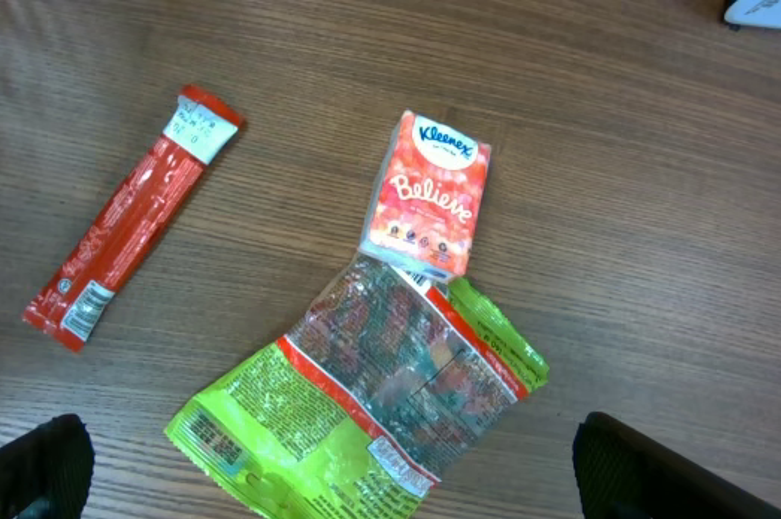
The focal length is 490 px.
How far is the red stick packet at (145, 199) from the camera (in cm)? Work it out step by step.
Real size ≈ 15.2 cm
Edges: (49, 334), (218, 99)
Size in the image = √((218 - 49)² + (334 - 99)²) = 289 px
Depth = focal length × real size / size in the image = 490 × 15.2 / 289 = 25.8 cm
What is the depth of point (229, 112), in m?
0.25
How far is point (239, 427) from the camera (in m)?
0.26
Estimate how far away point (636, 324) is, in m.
0.30
